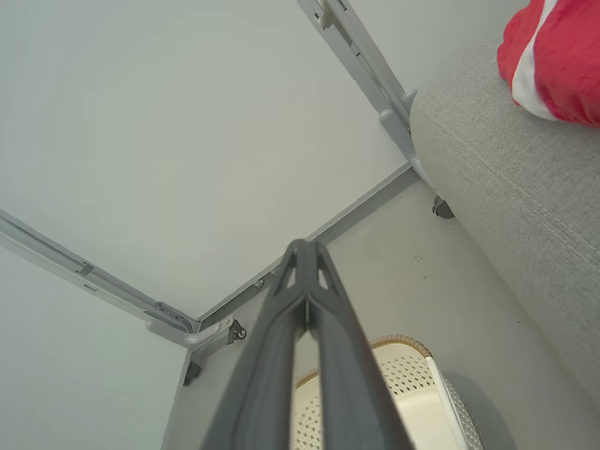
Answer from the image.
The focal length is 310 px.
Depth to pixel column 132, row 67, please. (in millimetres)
676 mm
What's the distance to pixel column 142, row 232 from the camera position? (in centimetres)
92.3 cm
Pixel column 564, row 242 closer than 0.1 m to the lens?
no
